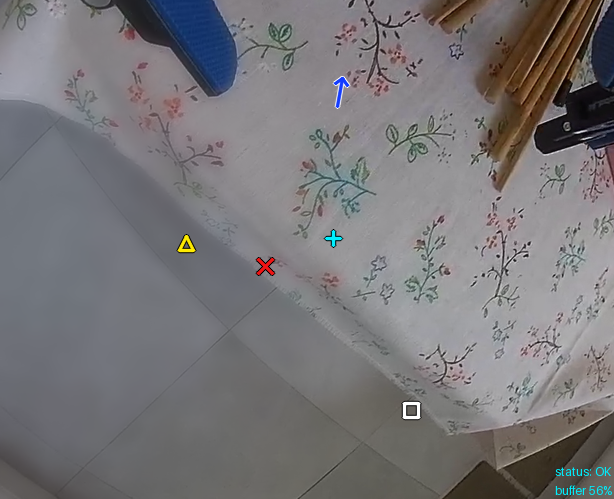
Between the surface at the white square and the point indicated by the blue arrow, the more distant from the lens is the surface at the white square.
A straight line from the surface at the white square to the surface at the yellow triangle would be 44.0 cm long.
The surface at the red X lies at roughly 25.1 cm from the camera.
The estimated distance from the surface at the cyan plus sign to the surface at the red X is 4.6 cm.
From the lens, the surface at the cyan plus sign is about 23.0 cm away.
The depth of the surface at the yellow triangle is 47.1 cm.
